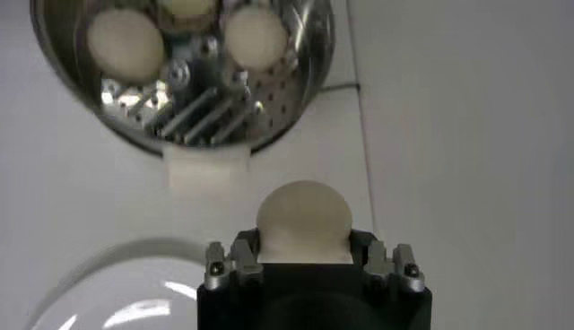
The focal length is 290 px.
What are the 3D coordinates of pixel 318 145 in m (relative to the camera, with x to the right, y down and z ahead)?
(0.053, -0.038, 0.544)

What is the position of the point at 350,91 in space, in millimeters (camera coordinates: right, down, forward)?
(119, -149, 582)

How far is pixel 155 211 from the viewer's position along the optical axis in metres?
0.457

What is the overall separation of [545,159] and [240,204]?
394 millimetres

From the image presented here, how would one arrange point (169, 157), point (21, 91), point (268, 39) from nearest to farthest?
point (169, 157) → point (268, 39) → point (21, 91)

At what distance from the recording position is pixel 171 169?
286 mm

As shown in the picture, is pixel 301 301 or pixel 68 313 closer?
pixel 301 301

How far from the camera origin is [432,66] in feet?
1.301

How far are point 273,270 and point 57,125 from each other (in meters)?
0.461

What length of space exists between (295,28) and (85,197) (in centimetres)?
39.4

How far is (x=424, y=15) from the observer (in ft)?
1.346

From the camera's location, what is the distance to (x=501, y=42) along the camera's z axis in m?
0.301

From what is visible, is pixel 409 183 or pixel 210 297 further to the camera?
pixel 409 183

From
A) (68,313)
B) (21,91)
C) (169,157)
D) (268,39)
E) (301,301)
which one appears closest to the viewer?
(301,301)

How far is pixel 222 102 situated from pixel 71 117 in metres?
0.265

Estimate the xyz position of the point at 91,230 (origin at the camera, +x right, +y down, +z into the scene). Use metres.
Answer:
(-0.295, 0.094, 0.431)

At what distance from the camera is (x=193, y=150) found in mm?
285

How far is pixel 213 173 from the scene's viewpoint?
0.296m

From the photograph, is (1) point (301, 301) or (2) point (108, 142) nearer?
(1) point (301, 301)

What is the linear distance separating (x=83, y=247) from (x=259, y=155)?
0.975ft

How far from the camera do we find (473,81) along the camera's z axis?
13.21 inches

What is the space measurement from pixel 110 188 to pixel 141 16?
0.853ft

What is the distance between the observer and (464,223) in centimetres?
35.0
